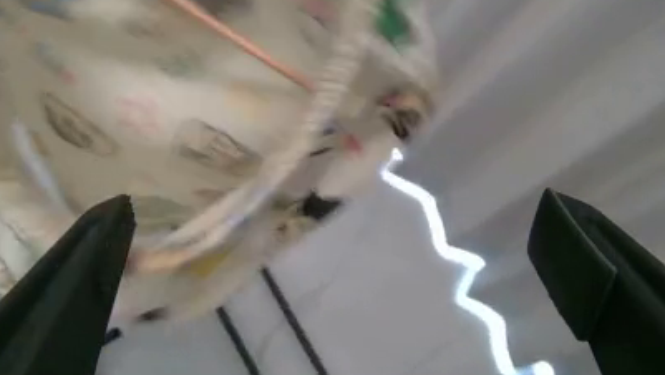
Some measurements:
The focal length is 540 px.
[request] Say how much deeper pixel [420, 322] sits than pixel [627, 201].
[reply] 25.7 centimetres
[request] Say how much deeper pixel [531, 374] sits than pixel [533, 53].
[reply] 21.7 centimetres
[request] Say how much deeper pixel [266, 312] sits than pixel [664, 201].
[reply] 16.4 centimetres
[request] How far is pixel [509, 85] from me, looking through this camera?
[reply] 116.6 centimetres
